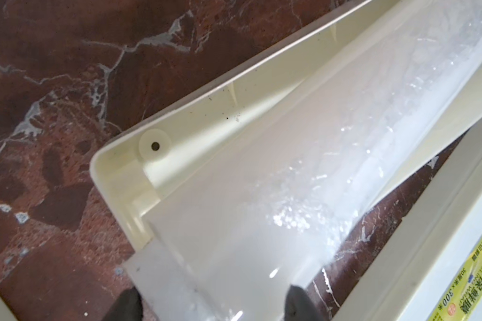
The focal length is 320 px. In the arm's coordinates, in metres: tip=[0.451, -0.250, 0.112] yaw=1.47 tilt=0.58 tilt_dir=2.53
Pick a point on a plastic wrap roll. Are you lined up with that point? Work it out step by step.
Plastic wrap roll: at (323, 157)
Spot straight below the gripper: (212, 304)
Offset right in the image ≈ 0.040 m
Offset up in the image ≈ 0.040 m
Image right, in the arm's axes = (cos(yaw), sin(yaw)) = (cos(1.47), sin(1.47)) = (0.101, 0.995)
Image up, in the arm's axes = (-sin(yaw), cos(yaw)) = (-0.995, 0.101)
Move = offset right × image right + offset up × image up = 0.040 × (0.101, 0.995) + 0.040 × (-0.995, 0.101) = (-0.036, 0.044) m
Target = tip + move = (0.451, -0.250) + (-0.036, 0.044) = (0.415, -0.206) m
Distance to move = √((-0.036)² + 0.044²) = 0.057 m
Lined up (within 0.02 m)? 0.057 ≥ 0.02, so no
